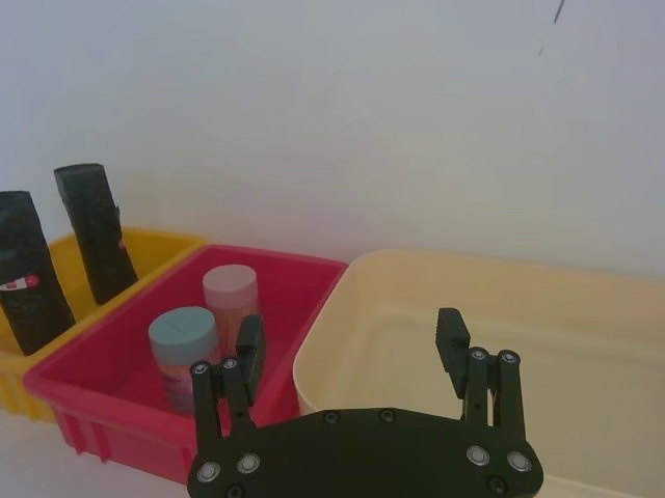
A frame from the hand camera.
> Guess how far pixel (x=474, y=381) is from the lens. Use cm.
14.1 centimeters.
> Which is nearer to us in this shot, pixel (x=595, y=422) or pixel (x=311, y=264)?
Pixel (x=595, y=422).
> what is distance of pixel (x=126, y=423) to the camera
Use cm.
25.0 centimeters.
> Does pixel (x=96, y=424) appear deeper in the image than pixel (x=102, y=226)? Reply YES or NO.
NO.
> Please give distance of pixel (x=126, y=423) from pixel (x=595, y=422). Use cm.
35.3 centimeters.
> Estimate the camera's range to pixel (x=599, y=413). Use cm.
33.8 centimeters.
